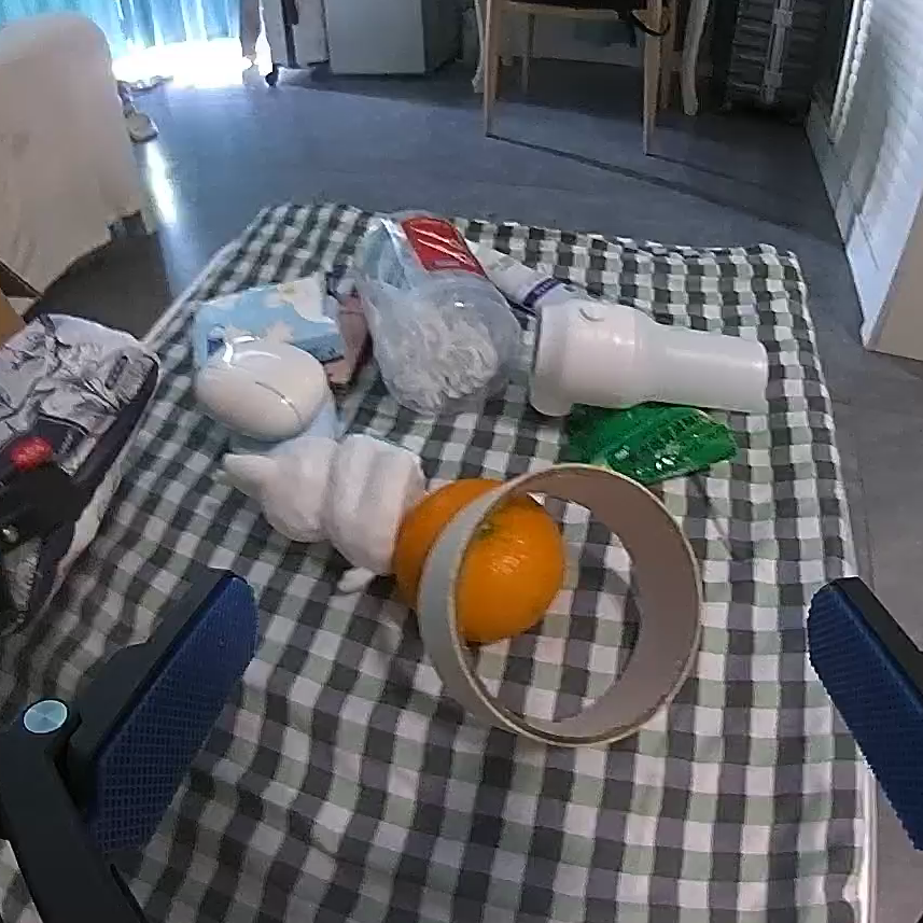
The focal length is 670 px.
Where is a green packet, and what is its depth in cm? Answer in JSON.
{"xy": [648, 438], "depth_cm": 27.4}
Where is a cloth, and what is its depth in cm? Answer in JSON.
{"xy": [427, 824], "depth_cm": 17.0}
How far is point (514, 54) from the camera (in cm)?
210.1
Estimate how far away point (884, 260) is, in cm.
111.8
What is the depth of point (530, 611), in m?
0.210
